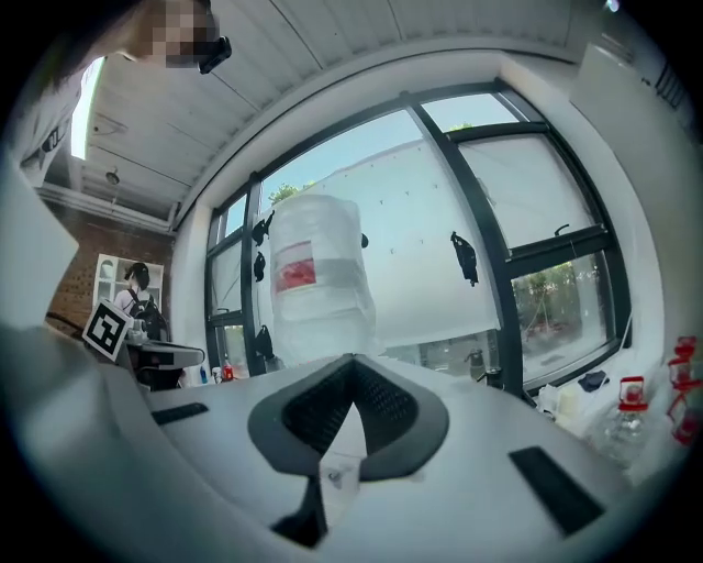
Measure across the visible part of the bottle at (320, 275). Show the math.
Actual span ≈ 23.4 cm
Opposite edges: (271, 279), (365, 273)
Span in the image = √((365 − 271)² + (279 − 273)²) = 94 px
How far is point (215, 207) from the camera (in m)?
2.03
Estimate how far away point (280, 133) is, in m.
1.25
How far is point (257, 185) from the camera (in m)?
1.64
